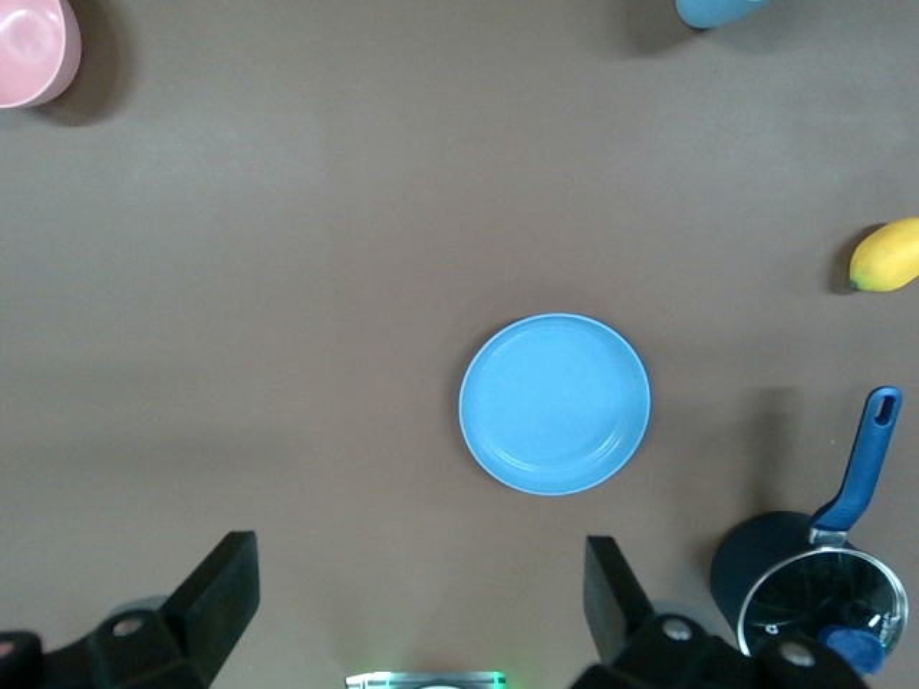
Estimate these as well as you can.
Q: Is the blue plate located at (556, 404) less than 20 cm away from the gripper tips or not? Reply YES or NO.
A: NO
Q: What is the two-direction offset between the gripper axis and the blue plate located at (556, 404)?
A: 11.4 cm to the right, 5.1 cm down
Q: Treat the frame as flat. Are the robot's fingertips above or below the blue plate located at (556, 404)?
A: below
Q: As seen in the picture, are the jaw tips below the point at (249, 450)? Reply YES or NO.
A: YES
